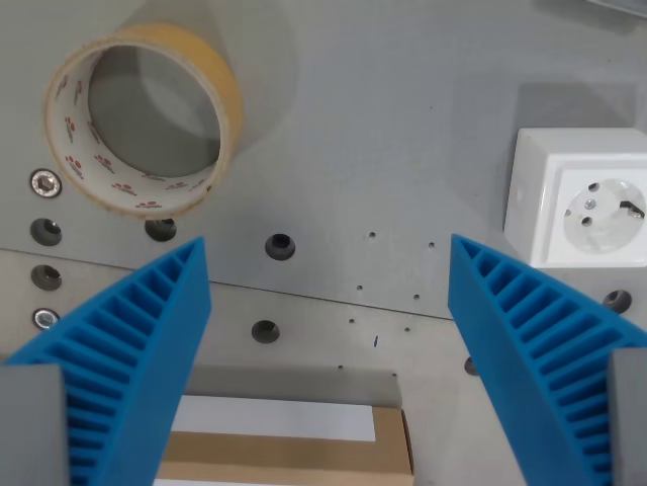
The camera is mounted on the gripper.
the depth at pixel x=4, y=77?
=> around 32.0 cm
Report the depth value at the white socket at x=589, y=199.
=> around 31.6 cm
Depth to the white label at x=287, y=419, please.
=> around 39.3 cm
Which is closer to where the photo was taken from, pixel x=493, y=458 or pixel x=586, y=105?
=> pixel x=586, y=105
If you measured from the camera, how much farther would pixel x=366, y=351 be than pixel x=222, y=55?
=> around 8.2 cm
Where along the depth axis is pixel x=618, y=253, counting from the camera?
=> around 31.0 cm
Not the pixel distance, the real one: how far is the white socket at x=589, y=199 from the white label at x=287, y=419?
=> around 22.3 cm
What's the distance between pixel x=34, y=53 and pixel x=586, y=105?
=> around 28.8 cm
